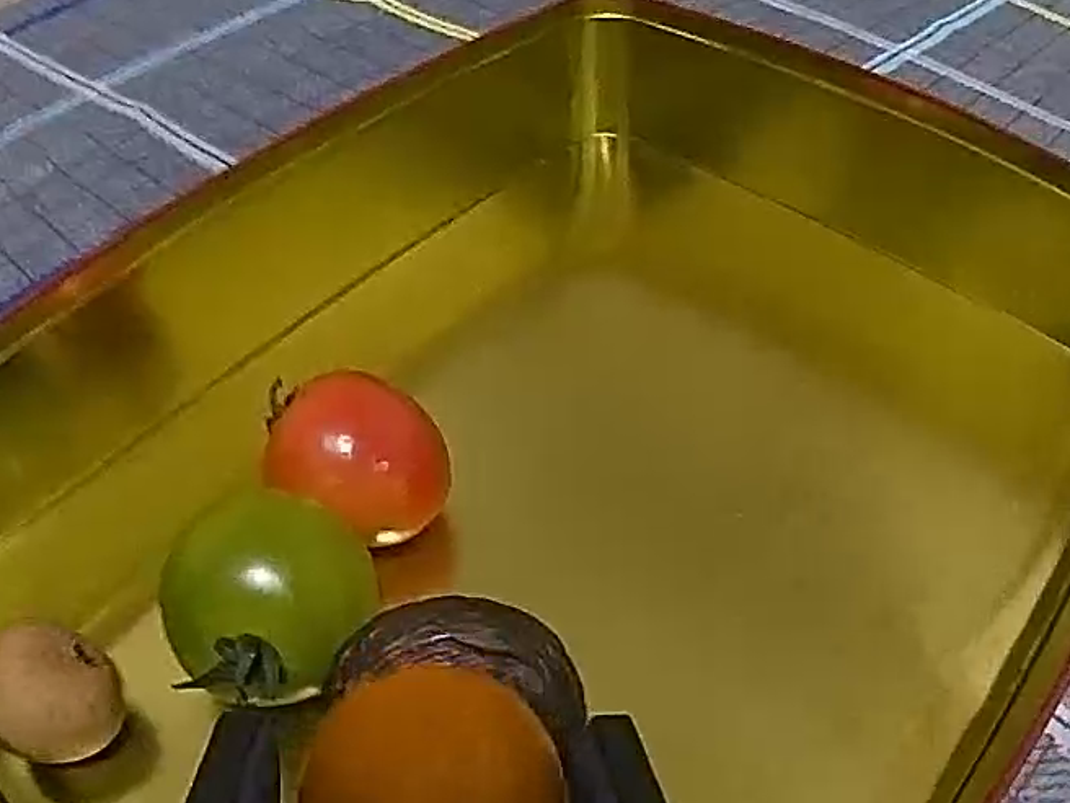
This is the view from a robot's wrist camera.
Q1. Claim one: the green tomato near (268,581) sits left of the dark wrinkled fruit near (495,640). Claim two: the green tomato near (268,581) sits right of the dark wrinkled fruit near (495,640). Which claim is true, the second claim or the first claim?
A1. the first claim

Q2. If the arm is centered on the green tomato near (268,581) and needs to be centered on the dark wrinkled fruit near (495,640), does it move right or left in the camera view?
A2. right

